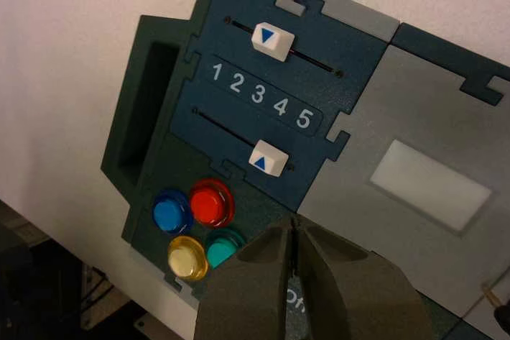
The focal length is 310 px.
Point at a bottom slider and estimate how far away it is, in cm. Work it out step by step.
Position in the image: (268, 159)
Edges: (252, 150), (284, 168)
Size in pixels = √((284 − 252)² + (168 − 150)²) = 37 px
Actual size ≈ 2.0 cm
Depth = focal length × actual size / size in pixels = 310 × 2.0 / 37 = 16.8 cm
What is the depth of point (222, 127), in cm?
18.6
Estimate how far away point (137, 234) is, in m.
0.229
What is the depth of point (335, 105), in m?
0.157
